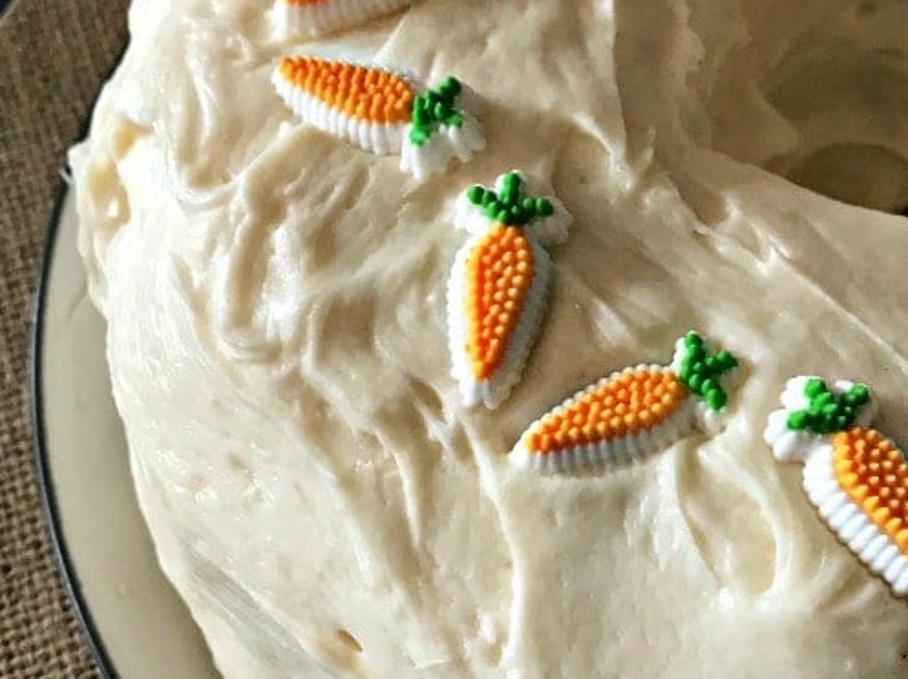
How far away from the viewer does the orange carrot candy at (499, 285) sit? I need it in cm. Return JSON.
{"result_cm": 35.1}
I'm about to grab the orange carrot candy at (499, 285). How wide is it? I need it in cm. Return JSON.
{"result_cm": 1.3}
